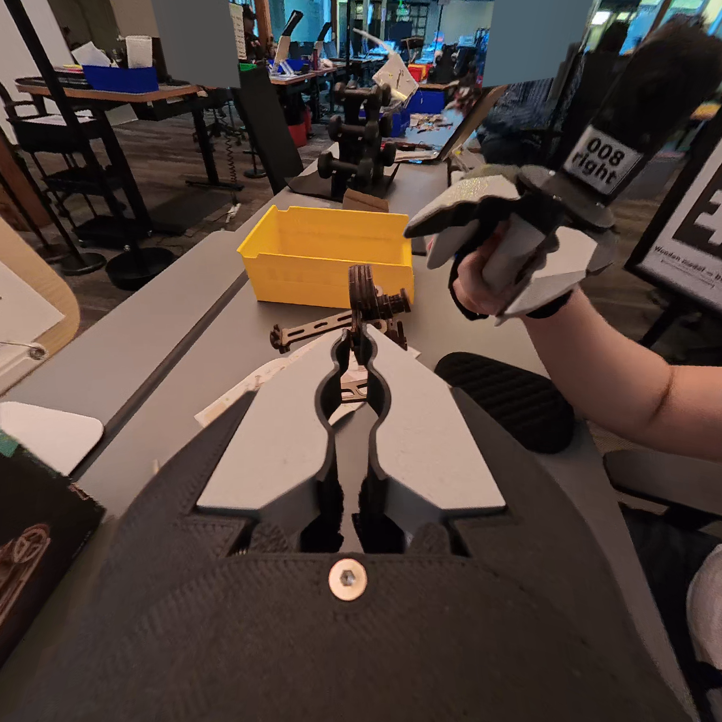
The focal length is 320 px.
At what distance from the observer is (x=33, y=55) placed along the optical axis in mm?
1199

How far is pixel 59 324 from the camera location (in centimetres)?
30.7

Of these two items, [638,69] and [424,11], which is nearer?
[638,69]

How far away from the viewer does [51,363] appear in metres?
0.452

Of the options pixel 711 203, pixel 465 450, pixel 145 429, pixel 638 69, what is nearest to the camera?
pixel 465 450

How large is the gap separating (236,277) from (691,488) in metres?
0.843

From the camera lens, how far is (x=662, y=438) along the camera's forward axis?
345 mm

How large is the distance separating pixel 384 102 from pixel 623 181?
3.406 feet

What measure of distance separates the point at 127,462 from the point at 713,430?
60.8 cm

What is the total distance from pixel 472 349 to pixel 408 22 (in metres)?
6.859

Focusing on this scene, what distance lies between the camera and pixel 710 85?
0.536ft

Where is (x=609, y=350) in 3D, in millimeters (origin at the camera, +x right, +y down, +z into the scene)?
(248, -12, 321)

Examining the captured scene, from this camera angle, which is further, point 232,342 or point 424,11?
point 424,11

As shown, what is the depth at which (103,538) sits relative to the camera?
0.987 ft

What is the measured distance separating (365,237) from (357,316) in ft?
1.896

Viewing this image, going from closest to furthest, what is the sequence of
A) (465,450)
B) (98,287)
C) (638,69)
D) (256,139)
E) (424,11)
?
(465,450) → (638,69) → (256,139) → (98,287) → (424,11)

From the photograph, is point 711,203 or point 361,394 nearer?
point 361,394

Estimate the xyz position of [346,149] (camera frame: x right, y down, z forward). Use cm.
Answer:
(-4.8, -68.5, 102.0)

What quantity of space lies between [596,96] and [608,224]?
7.198 ft

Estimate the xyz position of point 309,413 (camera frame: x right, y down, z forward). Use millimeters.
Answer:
(-14, 14, 87)

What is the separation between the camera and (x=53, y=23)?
3.682 metres

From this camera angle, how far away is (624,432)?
14.26 inches

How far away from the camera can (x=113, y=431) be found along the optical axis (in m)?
0.382
